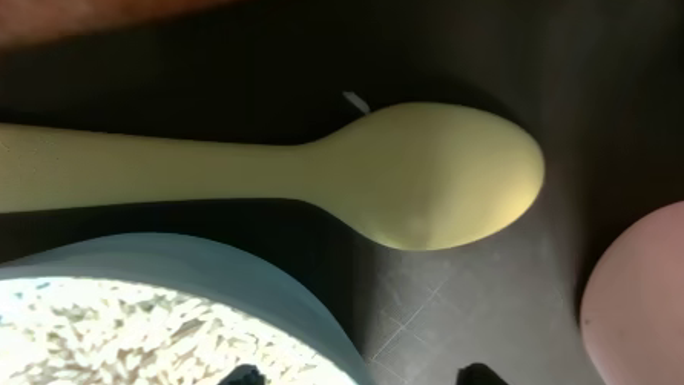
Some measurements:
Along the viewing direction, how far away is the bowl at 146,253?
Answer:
10.3 cm
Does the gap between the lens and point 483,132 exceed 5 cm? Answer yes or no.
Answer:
Yes
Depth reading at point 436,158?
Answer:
11.0 cm
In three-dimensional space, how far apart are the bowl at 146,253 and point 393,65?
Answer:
6.6 cm
